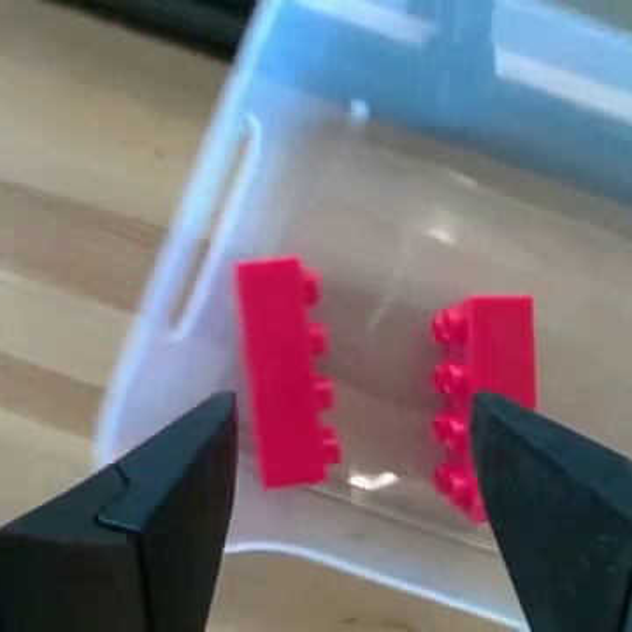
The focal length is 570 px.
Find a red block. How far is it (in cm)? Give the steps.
Position in the image: (278, 287)
Edges: (274, 259), (301, 482)
Span in the image = √((301 − 274)² + (482 − 259)²) = 225 px
Real span ≈ 6.3 cm
Distance from the camera = focal length × real span / span in the image = 570 × 6.3 / 225 = 16.0 cm
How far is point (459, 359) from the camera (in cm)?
17.5
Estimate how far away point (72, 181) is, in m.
0.200
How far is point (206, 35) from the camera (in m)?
0.198
